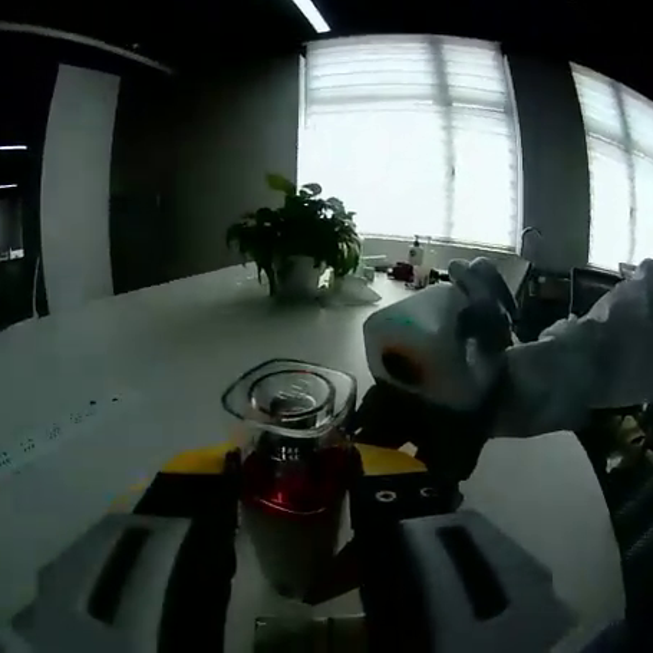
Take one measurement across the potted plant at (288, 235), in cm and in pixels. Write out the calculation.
Real span ~ 30.9 cm
Opposite edges: (255, 211), (342, 275)
Apparent span = sqrt((342 - 255)**2 + (275 - 211)**2) = 108 px
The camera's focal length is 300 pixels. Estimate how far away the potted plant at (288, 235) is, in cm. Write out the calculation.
Depth = focal length * real span / apparent span = 300 * 30.9 / 108 = 85.8 cm
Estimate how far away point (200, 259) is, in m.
2.763
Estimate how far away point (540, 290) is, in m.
1.454
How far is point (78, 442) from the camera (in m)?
0.246
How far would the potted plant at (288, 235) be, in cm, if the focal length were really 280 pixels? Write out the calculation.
Depth = focal length * real span / apparent span = 280 * 30.9 / 108 = 80.1 cm
